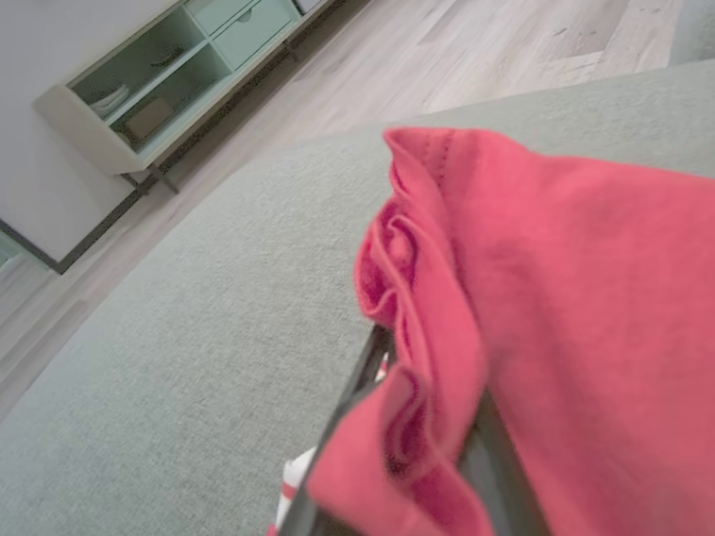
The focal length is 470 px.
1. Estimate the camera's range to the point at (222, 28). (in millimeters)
1939 millimeters.
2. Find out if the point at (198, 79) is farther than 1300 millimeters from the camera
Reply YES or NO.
YES.
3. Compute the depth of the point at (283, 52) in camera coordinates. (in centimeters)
250.7 centimeters.
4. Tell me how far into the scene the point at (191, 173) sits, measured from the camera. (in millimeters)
2008 millimeters.
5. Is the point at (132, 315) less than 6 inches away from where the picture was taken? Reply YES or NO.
NO.
